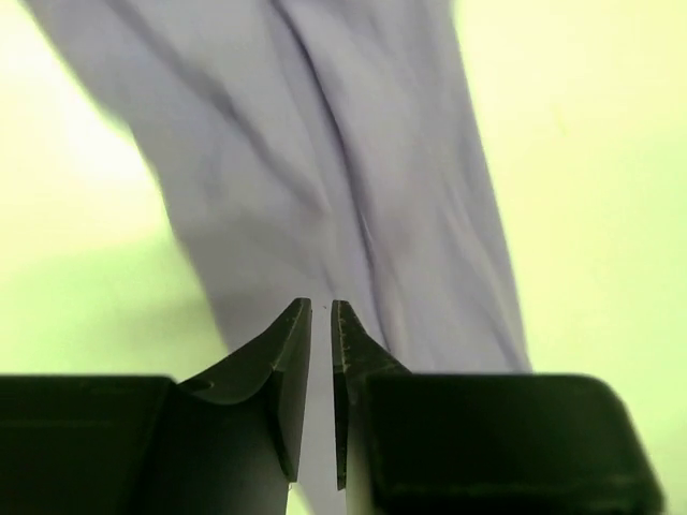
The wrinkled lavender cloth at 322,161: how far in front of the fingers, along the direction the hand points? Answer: Approx. 13.7 centimetres.
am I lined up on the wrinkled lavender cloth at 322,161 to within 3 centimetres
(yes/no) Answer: No.
